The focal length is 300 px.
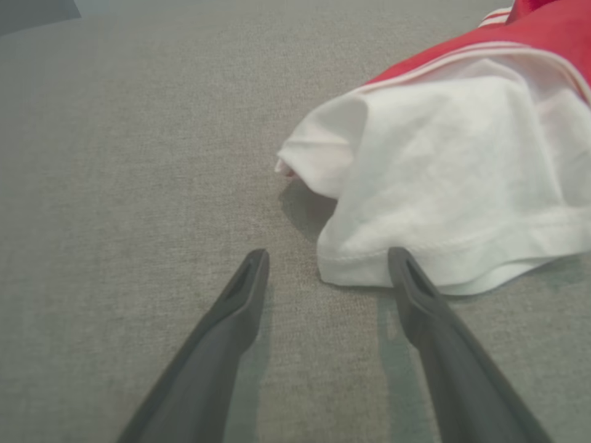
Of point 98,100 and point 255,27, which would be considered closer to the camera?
point 98,100

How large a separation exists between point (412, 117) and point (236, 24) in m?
0.236

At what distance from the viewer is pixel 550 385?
0.313 ft

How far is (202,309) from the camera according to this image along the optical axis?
0.120 m

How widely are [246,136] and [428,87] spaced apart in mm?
104

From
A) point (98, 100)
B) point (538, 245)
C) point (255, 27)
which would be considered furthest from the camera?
point (255, 27)

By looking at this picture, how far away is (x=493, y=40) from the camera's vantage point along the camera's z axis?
112mm

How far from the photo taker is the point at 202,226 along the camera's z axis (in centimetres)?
14.0

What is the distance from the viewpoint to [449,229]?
0.100 meters

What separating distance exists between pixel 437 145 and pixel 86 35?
31.9 cm

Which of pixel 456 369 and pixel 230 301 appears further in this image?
pixel 230 301

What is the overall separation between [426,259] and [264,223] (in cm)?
7.1

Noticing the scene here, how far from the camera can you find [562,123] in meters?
0.097

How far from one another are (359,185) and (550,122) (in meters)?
0.077

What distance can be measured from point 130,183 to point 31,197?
49 mm

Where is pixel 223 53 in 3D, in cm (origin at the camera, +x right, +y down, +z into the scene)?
(-5.1, -12.0, 22.7)

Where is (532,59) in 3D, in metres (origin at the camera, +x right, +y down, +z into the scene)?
(0.085, -0.058, 0.098)

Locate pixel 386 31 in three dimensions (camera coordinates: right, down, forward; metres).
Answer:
(0.073, -0.152, 0.238)

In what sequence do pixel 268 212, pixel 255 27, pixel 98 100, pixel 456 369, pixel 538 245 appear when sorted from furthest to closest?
pixel 255 27 > pixel 98 100 > pixel 268 212 > pixel 538 245 > pixel 456 369

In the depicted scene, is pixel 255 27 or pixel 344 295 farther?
pixel 255 27

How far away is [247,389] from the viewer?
105 mm

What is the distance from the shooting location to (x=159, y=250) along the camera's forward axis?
13.5 cm

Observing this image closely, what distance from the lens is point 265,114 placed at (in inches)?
7.05
